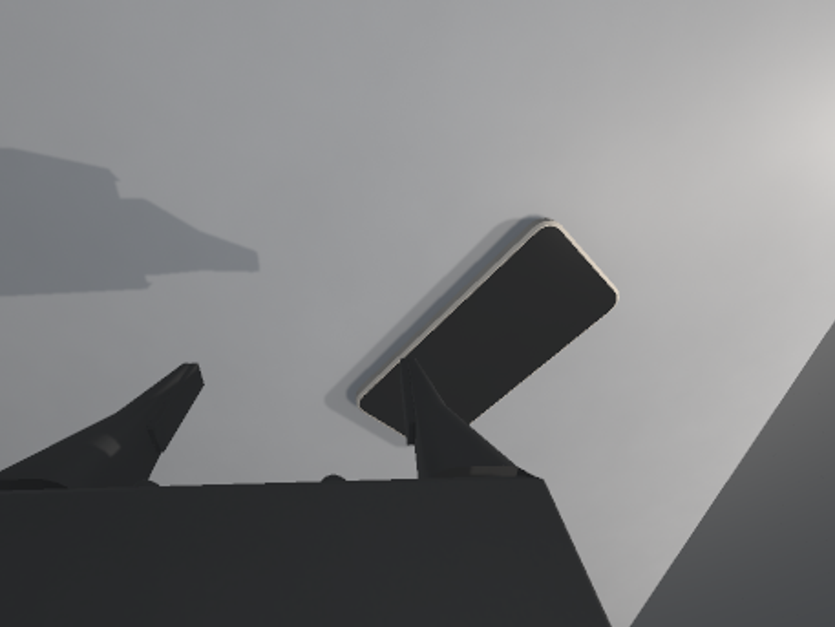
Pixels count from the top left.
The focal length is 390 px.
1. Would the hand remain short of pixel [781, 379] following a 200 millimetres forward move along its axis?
Nope
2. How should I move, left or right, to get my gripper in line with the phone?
Right
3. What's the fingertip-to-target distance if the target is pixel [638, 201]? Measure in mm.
Roughly 175 millimetres
